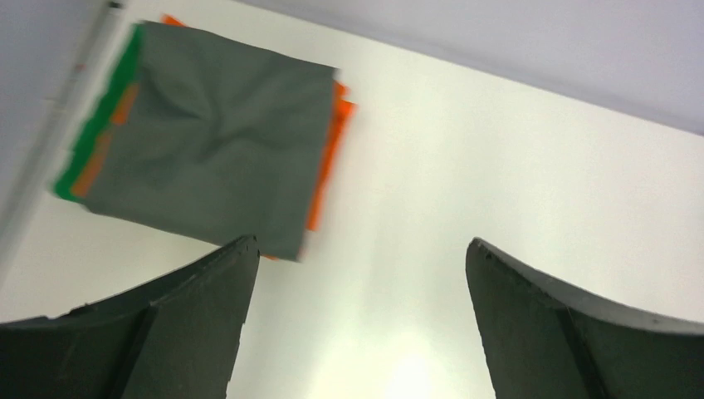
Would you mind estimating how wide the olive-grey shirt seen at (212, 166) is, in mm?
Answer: 193
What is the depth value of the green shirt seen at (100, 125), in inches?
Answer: 13.9
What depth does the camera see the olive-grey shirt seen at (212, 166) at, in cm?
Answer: 34.8
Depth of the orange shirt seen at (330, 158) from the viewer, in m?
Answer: 0.392
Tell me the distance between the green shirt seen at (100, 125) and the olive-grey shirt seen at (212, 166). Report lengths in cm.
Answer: 12.2
